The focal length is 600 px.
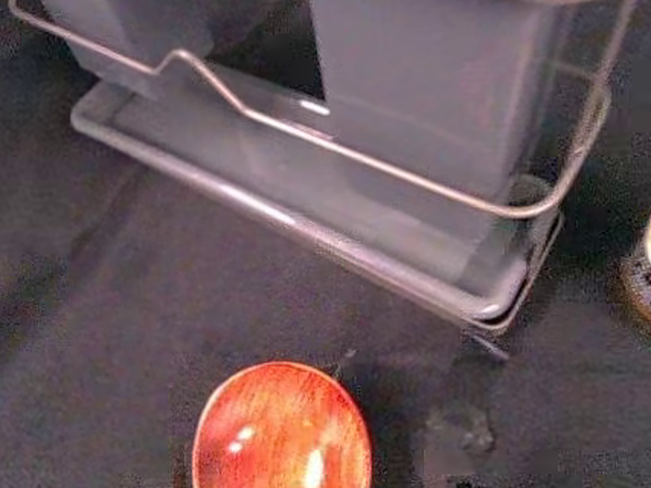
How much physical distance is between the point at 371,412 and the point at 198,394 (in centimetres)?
7.1

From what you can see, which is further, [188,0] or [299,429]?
[188,0]

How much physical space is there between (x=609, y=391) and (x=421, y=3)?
0.532 feet

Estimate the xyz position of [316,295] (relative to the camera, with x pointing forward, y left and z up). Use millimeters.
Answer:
(258, 4, -22)

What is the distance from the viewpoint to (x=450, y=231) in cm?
21.9

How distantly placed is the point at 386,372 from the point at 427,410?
21 millimetres

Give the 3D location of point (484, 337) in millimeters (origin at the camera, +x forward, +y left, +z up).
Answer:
(242, -61, -37)

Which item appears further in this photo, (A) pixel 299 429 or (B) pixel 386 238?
(B) pixel 386 238

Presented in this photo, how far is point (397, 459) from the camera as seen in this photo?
0.750 feet

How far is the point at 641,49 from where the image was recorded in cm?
31.5

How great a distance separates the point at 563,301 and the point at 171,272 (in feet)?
0.548

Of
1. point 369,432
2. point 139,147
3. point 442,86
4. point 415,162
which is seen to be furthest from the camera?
point 139,147

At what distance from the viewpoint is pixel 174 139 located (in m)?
0.299

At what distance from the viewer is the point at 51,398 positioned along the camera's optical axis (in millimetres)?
253

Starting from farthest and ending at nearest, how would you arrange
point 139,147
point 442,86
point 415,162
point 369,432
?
1. point 139,147
2. point 369,432
3. point 415,162
4. point 442,86

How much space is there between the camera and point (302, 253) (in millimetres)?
267

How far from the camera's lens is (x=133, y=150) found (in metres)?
0.298

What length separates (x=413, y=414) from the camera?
0.770 ft

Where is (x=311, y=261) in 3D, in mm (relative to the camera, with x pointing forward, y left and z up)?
(265, 6, -8)

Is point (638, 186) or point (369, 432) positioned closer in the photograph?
point (369, 432)

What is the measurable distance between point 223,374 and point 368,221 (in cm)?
8.9

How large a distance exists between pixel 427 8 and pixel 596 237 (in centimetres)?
15.8

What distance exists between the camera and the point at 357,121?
199mm
